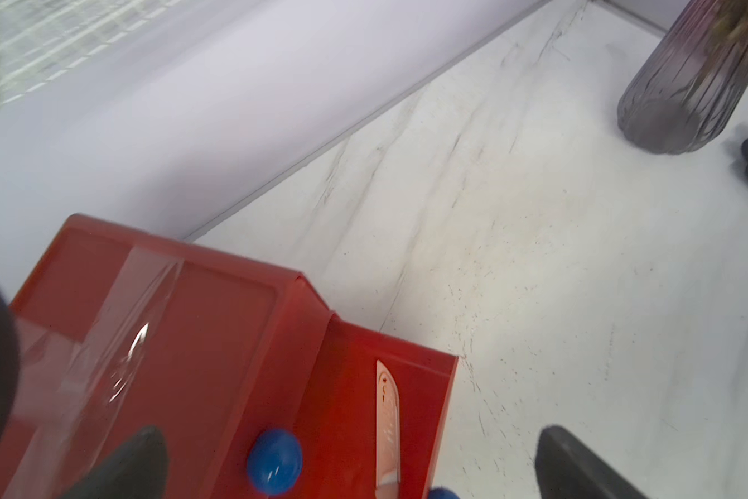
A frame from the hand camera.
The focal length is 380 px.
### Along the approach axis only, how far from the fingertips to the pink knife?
119 millimetres

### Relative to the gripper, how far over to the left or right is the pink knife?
22 millimetres to the right

